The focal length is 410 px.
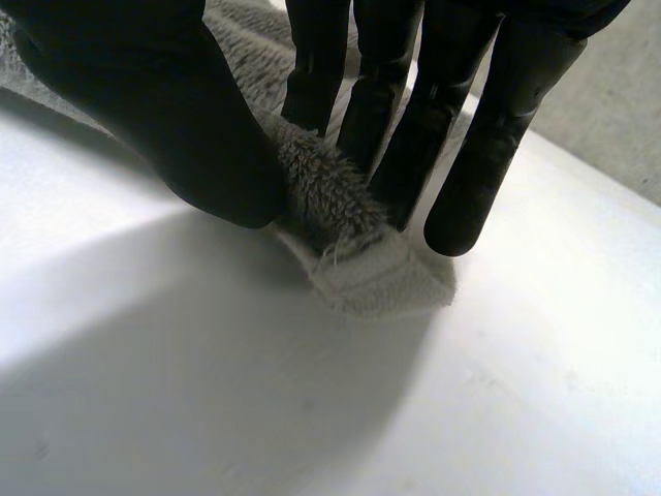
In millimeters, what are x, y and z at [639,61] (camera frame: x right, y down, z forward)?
(385, -225, 496)

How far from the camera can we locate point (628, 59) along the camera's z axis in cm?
50.1

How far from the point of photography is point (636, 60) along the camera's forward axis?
1.631ft

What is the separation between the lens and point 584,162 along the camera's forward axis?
55.3 centimetres

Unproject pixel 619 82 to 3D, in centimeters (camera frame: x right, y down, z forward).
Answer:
(37.2, -20.7, 51.2)

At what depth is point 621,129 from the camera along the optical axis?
52.6 centimetres

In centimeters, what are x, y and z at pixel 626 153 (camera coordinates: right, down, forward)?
(39.5, -12.0, 53.1)

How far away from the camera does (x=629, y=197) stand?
1.674ft

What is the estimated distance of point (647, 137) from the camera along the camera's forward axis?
51.5cm

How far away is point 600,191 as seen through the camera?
481mm

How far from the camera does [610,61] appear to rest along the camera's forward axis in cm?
51.0

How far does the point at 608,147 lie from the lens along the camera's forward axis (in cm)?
53.9
